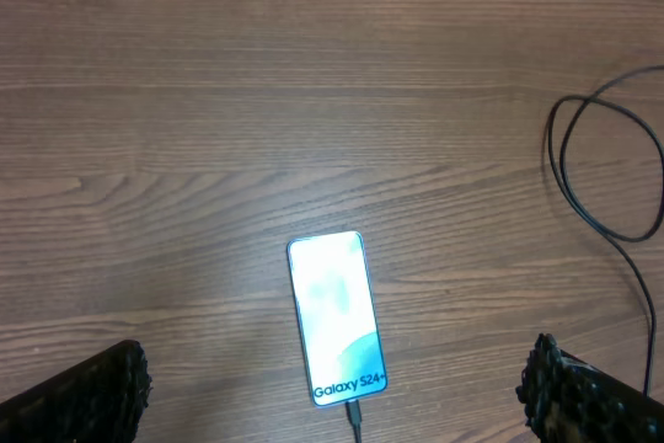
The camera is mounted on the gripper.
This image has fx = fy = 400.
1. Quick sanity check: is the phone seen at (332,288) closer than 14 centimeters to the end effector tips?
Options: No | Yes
No
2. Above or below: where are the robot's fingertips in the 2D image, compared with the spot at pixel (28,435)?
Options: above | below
above
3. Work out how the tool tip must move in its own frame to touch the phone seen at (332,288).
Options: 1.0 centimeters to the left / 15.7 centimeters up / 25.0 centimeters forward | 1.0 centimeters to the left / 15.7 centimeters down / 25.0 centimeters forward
1.0 centimeters to the left / 15.7 centimeters down / 25.0 centimeters forward
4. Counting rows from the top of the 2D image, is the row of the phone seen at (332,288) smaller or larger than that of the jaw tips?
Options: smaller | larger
smaller
